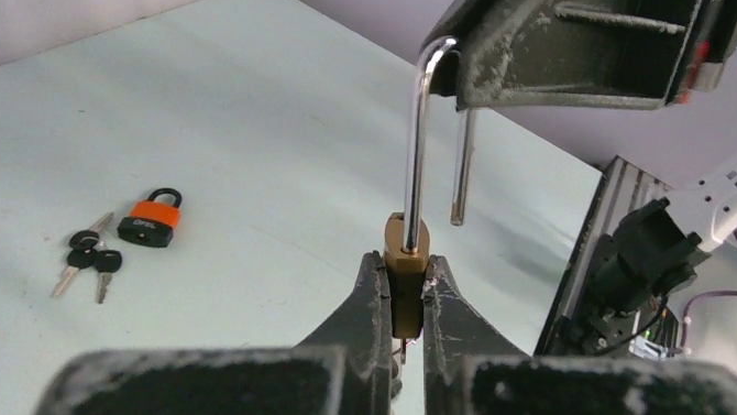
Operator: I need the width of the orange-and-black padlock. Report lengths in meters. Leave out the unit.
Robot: 0.044
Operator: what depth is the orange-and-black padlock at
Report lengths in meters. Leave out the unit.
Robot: 0.449
